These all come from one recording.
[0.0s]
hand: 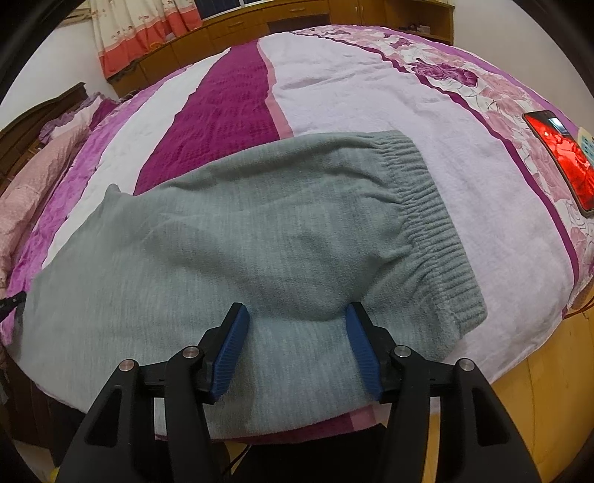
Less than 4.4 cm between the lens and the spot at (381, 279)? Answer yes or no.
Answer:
No.
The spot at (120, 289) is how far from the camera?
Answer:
Its depth is about 13 cm.
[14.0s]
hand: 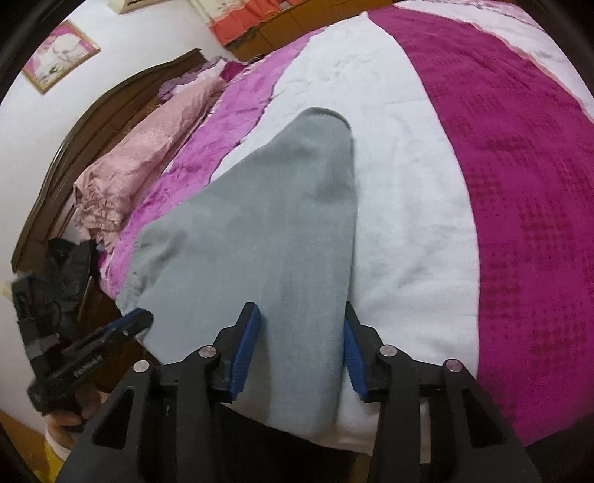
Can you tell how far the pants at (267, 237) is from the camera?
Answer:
Maybe 15 cm.
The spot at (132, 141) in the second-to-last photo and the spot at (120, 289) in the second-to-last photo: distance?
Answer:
Just about 38 cm.
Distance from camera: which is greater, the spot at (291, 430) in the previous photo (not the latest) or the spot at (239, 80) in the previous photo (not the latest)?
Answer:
The farther one is the spot at (239, 80) in the previous photo (not the latest).
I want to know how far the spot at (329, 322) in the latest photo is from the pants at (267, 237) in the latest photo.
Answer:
Roughly 7 cm in a straight line.
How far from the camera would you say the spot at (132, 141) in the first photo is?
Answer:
That's 34 cm.
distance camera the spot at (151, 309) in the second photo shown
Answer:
The depth is 20 cm.
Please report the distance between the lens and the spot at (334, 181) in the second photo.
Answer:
Looks like 14 cm.
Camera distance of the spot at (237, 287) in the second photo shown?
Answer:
Its depth is about 15 cm.
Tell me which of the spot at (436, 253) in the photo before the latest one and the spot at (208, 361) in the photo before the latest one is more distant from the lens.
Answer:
That's the spot at (436, 253) in the photo before the latest one.
